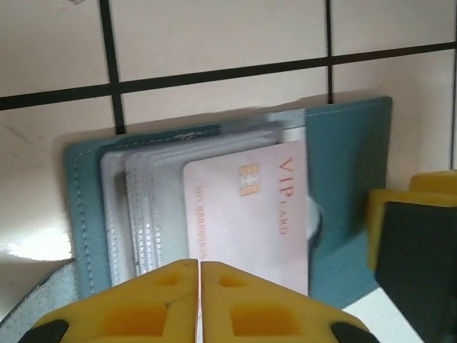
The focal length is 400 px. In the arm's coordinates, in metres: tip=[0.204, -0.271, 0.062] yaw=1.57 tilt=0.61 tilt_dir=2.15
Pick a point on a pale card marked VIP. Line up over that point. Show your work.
Pale card marked VIP: at (246, 213)
Spot straight below the gripper: (130, 219)
Offset right in the image ≈ 0.047 m
Offset up in the image ≈ -0.006 m
Image right, in the arm's axes = (cos(yaw), sin(yaw)) = (cos(1.57), sin(1.57)) = (0.001, 1.000)
Image up, in the arm's axes = (-sin(yaw), cos(yaw)) = (-1.000, 0.001)
Move = offset right × image right + offset up × image up = 0.047 × (0.001, 1.000) + (-0.006) × (-1.000, 0.001) = (0.006, 0.047) m
New position = tip + move = (0.204, -0.271) + (0.006, 0.047) = (0.210, -0.224) m
Distance to move = √(0.006² + 0.047²) = 0.047 m
Lined up before moving (within 0.02 m)? 0.047 ≥ 0.02, so no
